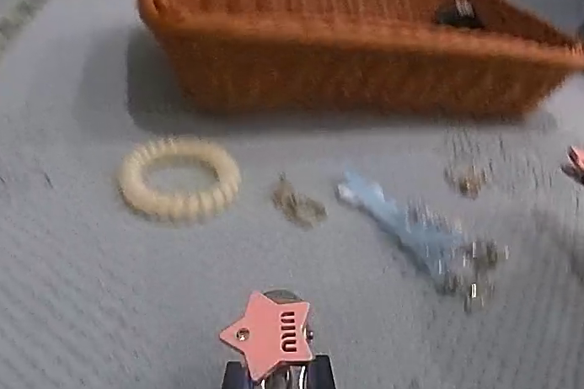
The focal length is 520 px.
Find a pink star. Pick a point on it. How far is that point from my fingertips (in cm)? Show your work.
Where the fingertips would meet: pixel (279, 384), depth ≈ 13.1 cm
Pink star: pixel (269, 336), depth ≈ 12.5 cm
Ahead = object depth - fingertip depth = 12.5 - 13.1 = -0.6 cm
Right of the fingertips ≈ -0.2 cm
Down from the fingertips ≈ -1.4 cm
Total distance = √(ahead² + right² + down²) = √((-0.6)² + (-0.2)² + (-1.4)²) = 1.5 cm
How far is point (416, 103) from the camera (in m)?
0.295
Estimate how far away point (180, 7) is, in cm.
35.5
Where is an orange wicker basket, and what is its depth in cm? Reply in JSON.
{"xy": [278, 31], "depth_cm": 22.1}
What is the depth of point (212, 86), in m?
0.255
